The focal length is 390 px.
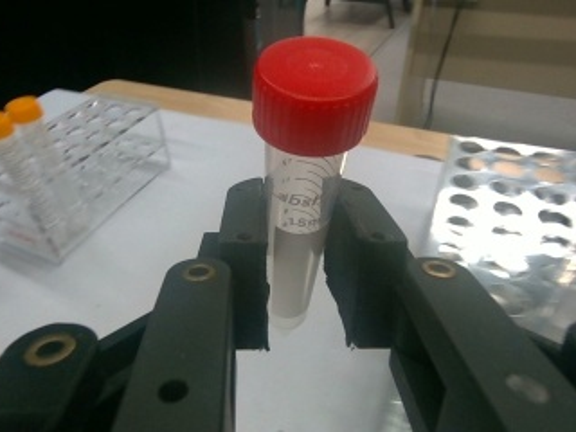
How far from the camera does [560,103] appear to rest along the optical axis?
79.24 inches

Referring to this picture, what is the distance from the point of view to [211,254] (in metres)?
0.083

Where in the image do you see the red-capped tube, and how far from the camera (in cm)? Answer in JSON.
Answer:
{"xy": [310, 171], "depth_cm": 7.4}

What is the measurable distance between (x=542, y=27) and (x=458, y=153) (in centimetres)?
124.5

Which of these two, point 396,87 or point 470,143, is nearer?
point 470,143

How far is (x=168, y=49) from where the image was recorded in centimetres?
135.6

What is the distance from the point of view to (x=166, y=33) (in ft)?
4.329

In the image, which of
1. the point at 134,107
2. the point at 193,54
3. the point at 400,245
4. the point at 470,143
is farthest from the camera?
the point at 193,54

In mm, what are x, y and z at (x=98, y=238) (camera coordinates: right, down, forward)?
(-164, 19, 330)

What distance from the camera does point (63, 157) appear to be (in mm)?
301

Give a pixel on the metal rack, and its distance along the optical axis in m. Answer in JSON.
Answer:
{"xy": [506, 200], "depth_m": 0.245}

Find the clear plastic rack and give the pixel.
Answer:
[103,146]

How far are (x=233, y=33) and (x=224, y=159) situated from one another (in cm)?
119.8

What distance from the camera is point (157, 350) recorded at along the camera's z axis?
0.178 feet

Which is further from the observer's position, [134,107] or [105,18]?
[105,18]

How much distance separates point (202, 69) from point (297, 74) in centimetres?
153.5

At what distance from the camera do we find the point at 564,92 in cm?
130.1

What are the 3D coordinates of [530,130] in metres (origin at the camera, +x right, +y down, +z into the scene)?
(1.090, -0.386, 1.814)

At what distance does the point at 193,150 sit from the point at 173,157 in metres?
0.024

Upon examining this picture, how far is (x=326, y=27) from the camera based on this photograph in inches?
123.86
